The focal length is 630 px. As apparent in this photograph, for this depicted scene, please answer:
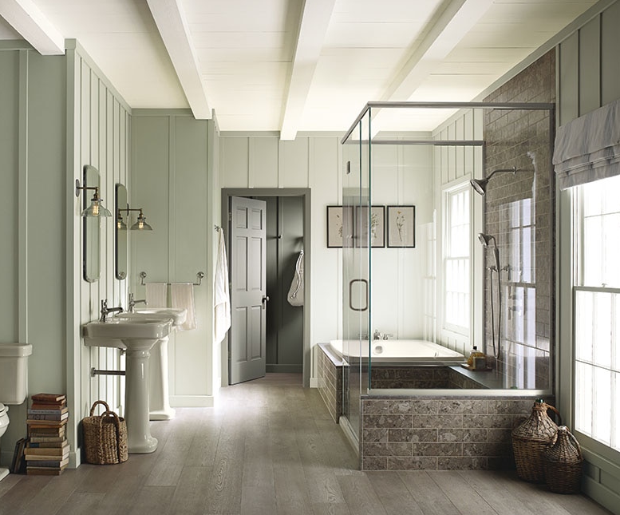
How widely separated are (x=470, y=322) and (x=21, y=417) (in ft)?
9.49

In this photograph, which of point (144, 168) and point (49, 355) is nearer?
point (49, 355)

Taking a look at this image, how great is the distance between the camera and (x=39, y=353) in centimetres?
392

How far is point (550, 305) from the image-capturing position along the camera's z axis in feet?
12.3

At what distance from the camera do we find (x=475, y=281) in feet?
13.3

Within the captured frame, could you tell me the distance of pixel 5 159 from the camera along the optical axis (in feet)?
12.8

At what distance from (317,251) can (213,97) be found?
2002 mm

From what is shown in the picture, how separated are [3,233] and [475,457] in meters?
3.21

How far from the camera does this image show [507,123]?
3922mm

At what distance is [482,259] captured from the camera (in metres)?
4.04

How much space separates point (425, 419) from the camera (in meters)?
3.80

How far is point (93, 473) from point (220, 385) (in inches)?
107

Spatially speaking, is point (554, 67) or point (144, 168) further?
point (144, 168)

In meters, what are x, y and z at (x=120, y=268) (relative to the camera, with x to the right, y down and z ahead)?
(-1.54, 0.09, 5.12)

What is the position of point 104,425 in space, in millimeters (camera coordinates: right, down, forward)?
(-1298, 1066, 3976)

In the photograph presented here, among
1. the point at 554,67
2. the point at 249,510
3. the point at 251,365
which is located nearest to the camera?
the point at 249,510

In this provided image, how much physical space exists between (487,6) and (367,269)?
1.67 metres

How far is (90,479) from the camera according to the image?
3691 mm

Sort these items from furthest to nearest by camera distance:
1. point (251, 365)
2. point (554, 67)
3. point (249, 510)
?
1. point (251, 365)
2. point (554, 67)
3. point (249, 510)

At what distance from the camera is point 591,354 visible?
3.39 m

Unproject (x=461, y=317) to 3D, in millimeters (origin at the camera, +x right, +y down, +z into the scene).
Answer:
(991, 391, 4105)

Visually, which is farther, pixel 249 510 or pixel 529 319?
pixel 529 319

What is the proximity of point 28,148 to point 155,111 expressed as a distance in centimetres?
180
